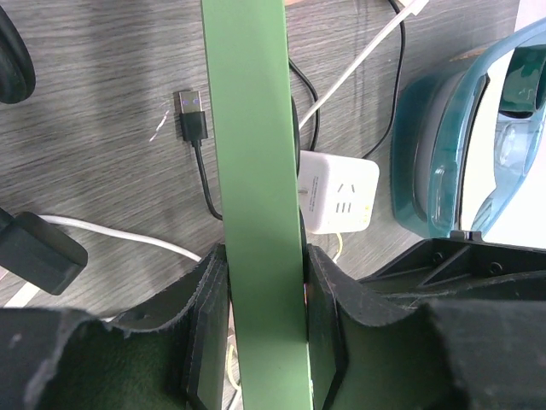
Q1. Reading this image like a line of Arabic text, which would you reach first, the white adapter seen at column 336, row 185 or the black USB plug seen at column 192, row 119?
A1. The white adapter.

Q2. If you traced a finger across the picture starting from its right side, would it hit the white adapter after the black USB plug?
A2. No.

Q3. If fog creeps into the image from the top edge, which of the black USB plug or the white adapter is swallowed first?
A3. The black USB plug.

